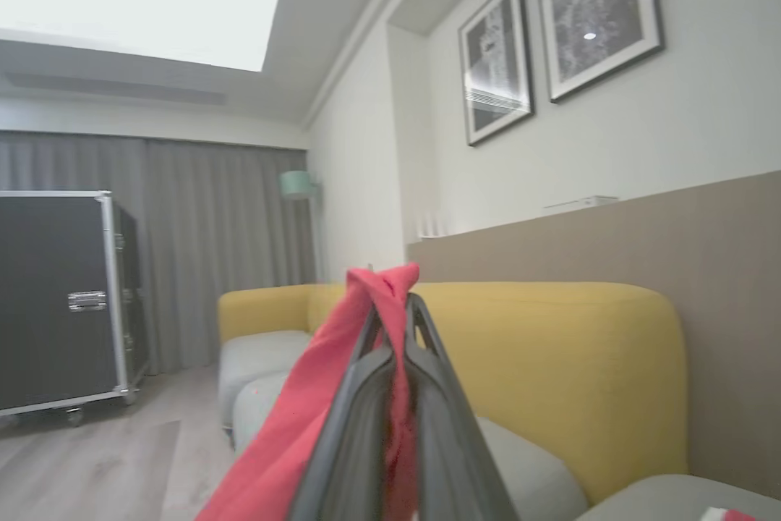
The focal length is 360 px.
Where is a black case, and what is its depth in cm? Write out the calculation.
Position in the image: (44, 259)
Edge pixels: (38, 192), (57, 407)
Size in the image = sqrt((57 - 38)**2 + (407 - 192)**2) = 216 px
True size ~ 115.2 cm
Depth = focal length * true size / size in the image = 360 * 115.2 / 216 = 192.0 cm
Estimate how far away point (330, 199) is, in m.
3.055
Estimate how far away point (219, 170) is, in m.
3.243
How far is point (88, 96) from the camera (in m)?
2.761
